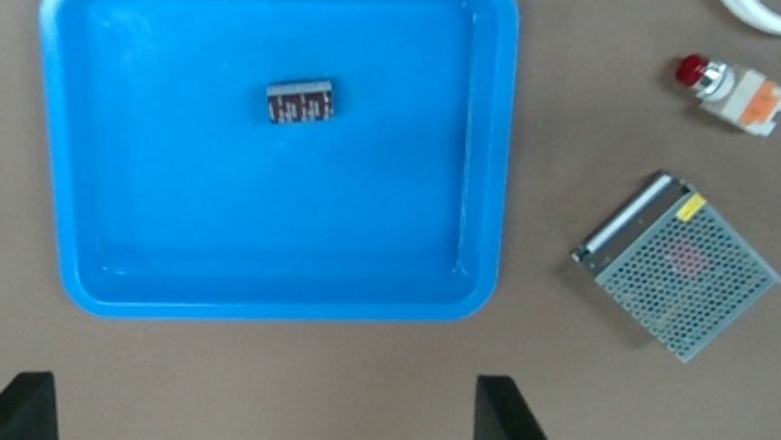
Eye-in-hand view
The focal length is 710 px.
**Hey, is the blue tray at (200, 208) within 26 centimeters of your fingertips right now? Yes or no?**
No.

